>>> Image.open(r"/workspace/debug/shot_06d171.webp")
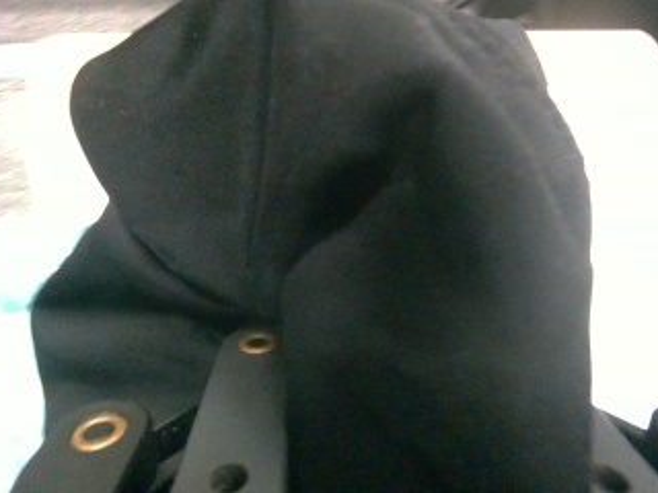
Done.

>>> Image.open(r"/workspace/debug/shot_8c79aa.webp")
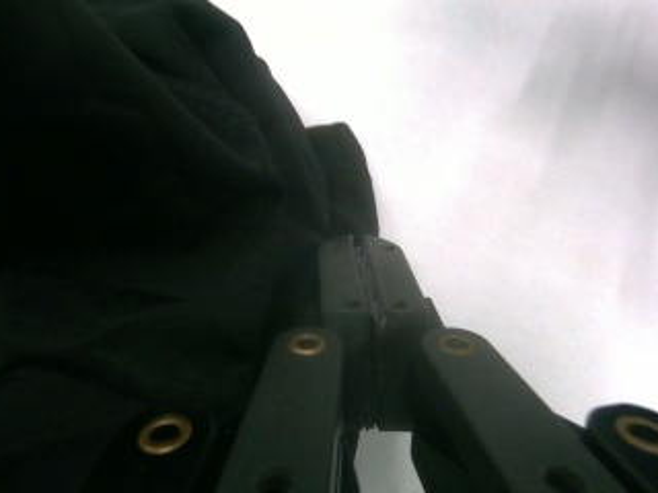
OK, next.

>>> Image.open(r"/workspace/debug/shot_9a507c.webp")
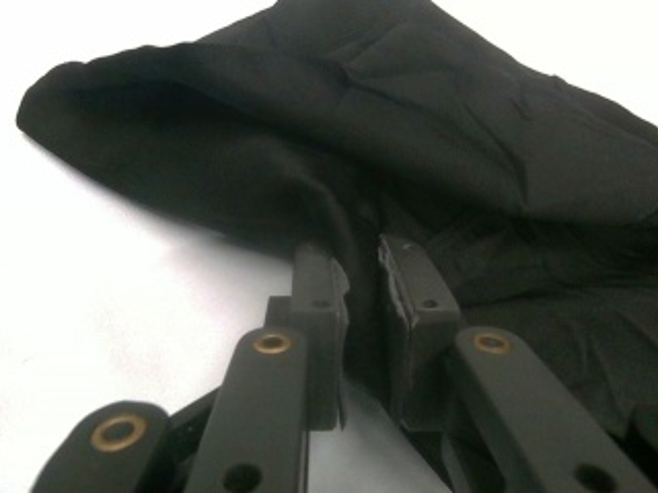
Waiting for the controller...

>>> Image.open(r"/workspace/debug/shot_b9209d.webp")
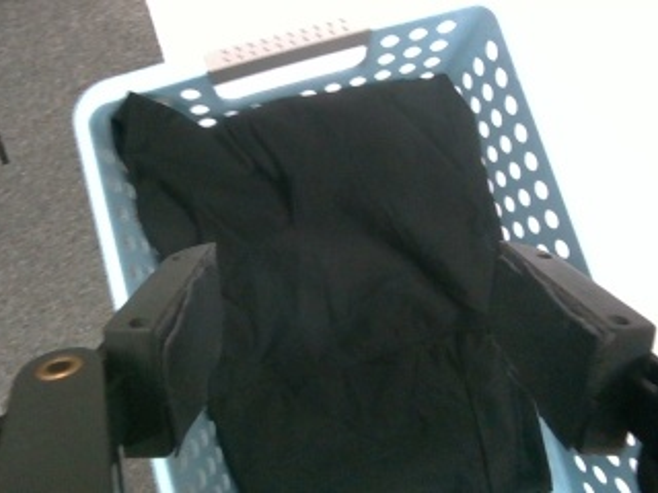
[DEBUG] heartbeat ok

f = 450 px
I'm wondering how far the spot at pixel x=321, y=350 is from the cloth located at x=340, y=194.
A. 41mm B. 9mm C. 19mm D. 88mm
D
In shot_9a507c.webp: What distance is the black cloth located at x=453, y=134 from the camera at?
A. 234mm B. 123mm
B
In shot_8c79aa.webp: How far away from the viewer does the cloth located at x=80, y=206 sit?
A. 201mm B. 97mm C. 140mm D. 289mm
B
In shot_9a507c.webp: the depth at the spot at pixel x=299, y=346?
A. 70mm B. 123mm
A
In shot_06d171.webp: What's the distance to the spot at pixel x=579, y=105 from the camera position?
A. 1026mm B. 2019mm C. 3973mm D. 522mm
D
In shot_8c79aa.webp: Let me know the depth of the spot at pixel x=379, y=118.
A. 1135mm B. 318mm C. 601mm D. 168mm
D
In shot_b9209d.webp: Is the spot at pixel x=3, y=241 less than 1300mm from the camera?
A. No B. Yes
B
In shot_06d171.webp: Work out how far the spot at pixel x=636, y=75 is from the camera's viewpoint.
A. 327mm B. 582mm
B
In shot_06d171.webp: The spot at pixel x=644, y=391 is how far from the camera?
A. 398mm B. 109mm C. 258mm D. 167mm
A
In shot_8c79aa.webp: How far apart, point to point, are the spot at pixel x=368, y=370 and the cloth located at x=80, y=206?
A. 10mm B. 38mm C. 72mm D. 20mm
C
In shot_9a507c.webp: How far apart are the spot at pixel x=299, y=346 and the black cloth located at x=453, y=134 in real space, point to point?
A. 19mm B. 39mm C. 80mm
C
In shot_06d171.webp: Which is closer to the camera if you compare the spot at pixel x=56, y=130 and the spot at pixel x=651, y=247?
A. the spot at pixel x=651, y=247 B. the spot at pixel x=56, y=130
B
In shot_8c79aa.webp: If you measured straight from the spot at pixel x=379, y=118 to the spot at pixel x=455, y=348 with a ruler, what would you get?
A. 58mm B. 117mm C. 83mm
B
